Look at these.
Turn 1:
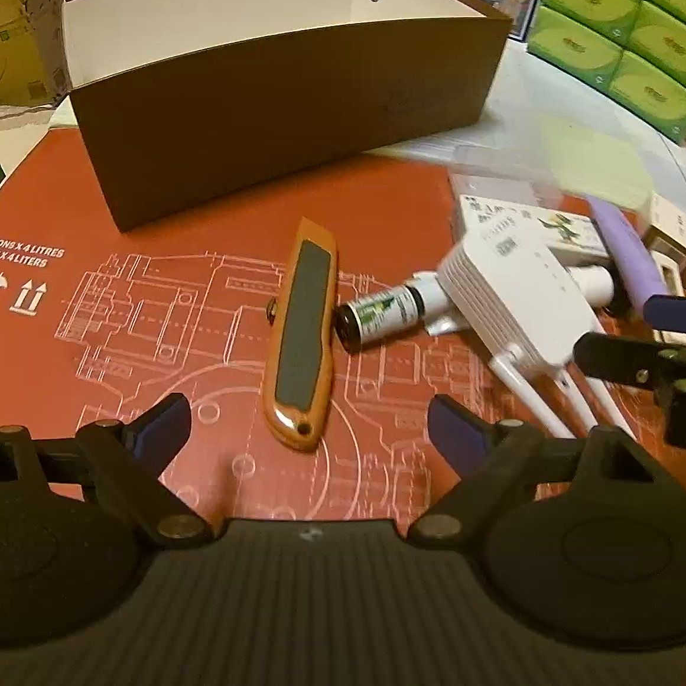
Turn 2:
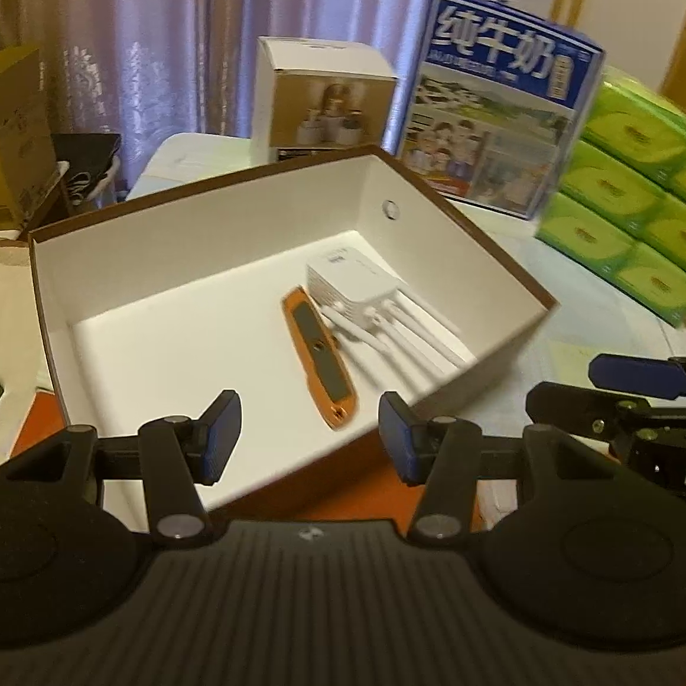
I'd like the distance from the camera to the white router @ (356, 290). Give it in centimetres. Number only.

38.3

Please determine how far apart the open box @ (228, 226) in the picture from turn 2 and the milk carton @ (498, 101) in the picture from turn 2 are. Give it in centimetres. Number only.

35.9

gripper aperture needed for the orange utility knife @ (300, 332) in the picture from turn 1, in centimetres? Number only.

3.1

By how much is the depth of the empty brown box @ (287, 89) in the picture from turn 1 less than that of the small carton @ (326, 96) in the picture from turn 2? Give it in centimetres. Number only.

15.4

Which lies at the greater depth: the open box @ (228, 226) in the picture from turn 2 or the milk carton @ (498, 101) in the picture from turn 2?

milk carton

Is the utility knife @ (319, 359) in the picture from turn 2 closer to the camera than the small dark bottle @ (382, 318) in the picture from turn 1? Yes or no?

no

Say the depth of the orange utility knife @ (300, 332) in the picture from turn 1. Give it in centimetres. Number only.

22.9

